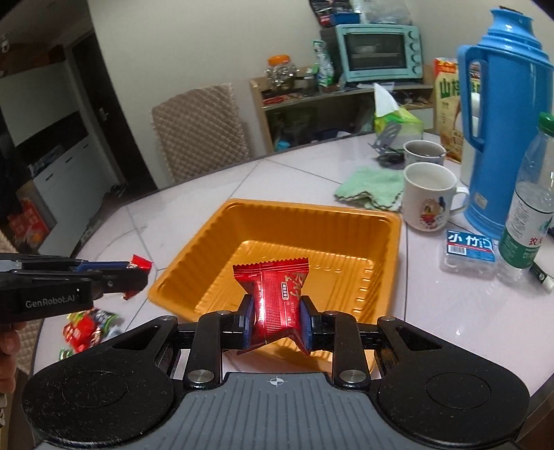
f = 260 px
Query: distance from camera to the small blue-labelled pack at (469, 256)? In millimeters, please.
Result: The depth is 267 mm.
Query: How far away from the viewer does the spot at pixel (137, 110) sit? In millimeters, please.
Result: That's 1188 mm.
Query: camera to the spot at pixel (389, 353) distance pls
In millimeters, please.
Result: Depth: 71 mm.
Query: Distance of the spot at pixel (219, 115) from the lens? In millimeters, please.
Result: Roughly 1106 mm from the viewpoint.
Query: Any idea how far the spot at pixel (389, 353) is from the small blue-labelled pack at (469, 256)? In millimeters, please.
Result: About 291 mm.
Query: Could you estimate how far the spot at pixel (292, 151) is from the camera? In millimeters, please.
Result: It's 678 mm away.
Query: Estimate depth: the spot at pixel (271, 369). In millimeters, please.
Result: The camera is 262 mm from the spot at pixel (271, 369).
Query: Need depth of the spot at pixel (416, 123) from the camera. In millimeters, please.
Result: Roughly 507 mm.
